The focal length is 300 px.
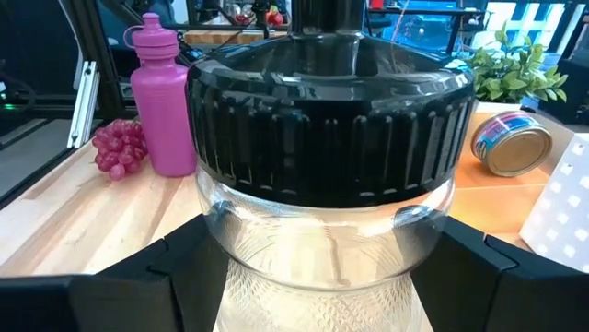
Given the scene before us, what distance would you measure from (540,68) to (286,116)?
572 millimetres

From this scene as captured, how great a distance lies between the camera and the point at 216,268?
84 millimetres

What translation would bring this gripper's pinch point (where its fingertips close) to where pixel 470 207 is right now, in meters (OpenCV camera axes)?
(0.164, 0.025, 0.183)

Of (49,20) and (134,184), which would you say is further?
(49,20)

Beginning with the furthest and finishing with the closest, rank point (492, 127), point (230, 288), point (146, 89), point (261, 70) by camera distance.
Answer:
1. point (492, 127)
2. point (146, 89)
3. point (230, 288)
4. point (261, 70)

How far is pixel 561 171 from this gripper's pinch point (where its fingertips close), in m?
0.280

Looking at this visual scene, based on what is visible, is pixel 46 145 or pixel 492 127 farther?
pixel 46 145

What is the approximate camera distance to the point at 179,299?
2.48 inches

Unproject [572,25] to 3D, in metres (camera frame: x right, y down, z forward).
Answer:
(3.398, -1.663, 3.610)

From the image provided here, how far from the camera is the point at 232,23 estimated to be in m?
1.594

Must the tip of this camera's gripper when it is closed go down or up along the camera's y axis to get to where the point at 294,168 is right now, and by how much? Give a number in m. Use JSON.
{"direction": "up", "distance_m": 0.017}

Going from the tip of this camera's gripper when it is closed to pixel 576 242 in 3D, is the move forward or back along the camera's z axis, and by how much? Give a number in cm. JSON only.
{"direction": "forward", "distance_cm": 14.4}

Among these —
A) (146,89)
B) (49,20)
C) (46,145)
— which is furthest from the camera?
(49,20)

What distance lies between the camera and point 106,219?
33.0 cm

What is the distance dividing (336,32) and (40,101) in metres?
0.726

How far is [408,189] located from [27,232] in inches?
15.56

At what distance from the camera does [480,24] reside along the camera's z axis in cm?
400.4

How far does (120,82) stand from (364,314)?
1.980ft

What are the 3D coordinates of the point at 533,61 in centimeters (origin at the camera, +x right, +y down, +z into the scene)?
(36.5, -15.4, 44.9)

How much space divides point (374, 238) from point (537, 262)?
0.112 feet

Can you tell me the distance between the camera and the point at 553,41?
380.7 centimetres

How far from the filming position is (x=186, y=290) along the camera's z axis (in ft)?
0.216

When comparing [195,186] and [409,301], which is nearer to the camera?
[409,301]

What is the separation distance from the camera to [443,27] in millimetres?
3921

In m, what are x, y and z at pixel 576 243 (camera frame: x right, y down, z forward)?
(0.242, 0.068, 0.253)

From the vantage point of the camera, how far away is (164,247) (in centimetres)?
6.9

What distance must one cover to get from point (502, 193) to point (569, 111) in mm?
3318
